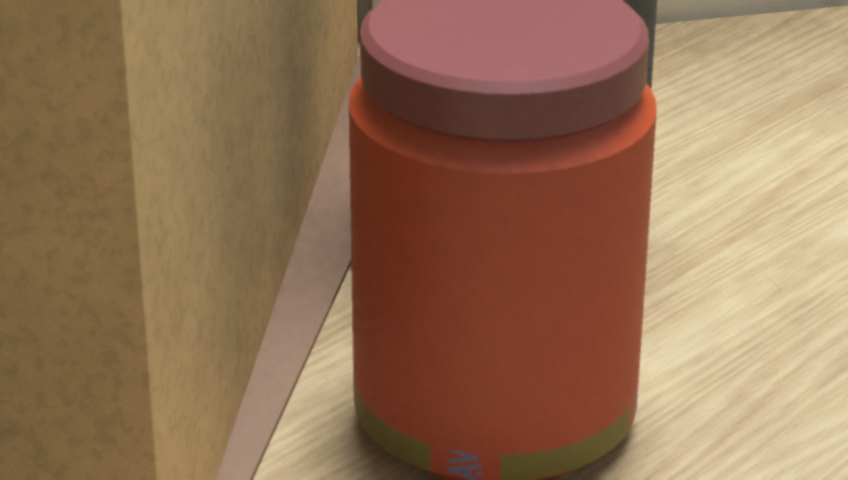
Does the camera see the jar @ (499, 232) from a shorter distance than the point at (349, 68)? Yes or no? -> Yes.
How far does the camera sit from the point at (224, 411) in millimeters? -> Estimated at 509 millimetres.
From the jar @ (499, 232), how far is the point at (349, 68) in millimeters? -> Best guess: 245 millimetres.
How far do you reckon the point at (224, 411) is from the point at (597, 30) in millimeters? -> approx 133 millimetres
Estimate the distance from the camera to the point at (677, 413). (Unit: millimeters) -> Somewhere near 532 millimetres.
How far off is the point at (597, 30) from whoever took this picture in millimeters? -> Approximately 473 millimetres.
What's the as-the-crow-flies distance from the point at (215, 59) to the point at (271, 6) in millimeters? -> It comes to 72 millimetres.
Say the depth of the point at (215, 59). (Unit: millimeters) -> Around 473 millimetres.
